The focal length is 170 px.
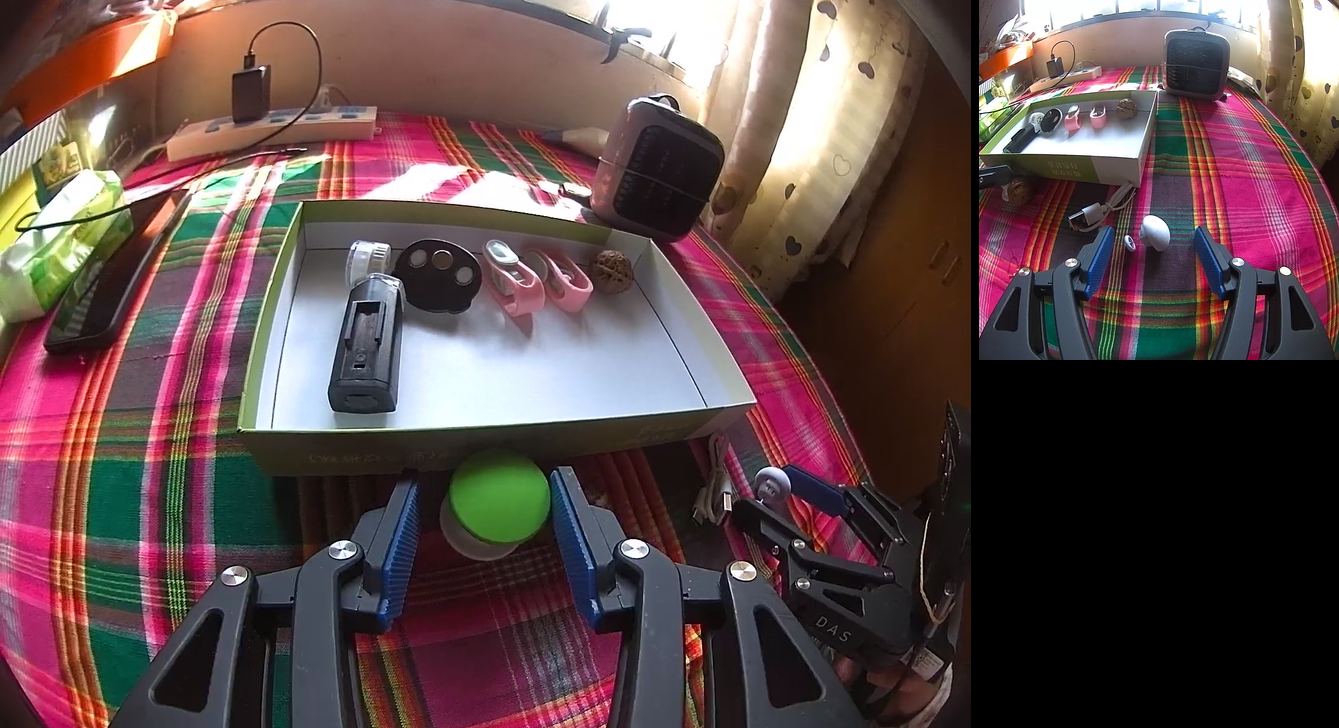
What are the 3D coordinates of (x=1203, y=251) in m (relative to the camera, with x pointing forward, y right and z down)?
(0.094, 0.027, 0.043)

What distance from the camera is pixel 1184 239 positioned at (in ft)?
0.403

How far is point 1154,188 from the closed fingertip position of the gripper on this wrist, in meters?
0.042

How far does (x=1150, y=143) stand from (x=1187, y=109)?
0.111 m

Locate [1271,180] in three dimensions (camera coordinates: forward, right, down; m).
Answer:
(0.166, 0.130, -0.001)

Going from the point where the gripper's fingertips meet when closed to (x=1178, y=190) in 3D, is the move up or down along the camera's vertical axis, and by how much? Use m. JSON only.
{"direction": "up", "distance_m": 0.032}

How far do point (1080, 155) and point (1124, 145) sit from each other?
73 millimetres

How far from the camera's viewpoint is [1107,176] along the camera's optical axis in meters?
0.143

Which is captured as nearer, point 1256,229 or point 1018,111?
point 1256,229

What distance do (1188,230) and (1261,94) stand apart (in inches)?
17.81

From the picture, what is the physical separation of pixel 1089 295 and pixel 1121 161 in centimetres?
9.6

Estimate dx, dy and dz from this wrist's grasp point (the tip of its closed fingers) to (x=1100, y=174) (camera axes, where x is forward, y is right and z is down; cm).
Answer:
(1.4, -4.7, -4.6)

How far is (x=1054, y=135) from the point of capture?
20.9 centimetres

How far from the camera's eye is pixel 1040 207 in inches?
5.34

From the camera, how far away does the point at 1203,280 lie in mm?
102

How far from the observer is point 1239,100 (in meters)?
0.319

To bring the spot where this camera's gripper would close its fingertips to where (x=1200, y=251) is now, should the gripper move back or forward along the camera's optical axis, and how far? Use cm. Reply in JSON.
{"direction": "back", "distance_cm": 2.7}

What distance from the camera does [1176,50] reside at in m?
0.224

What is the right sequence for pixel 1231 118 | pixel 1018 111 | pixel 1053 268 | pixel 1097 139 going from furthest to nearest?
pixel 1018 111 > pixel 1231 118 > pixel 1097 139 > pixel 1053 268

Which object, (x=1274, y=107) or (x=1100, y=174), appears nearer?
(x=1100, y=174)

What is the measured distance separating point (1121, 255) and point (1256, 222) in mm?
118

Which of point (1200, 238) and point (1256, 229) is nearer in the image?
point (1200, 238)

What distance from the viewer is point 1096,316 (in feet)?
0.266

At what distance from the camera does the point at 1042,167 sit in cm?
14.2

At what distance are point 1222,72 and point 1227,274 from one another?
290 millimetres

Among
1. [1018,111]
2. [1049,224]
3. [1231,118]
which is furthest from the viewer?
[1018,111]

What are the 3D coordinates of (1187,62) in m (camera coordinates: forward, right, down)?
(0.235, 0.050, -0.198)
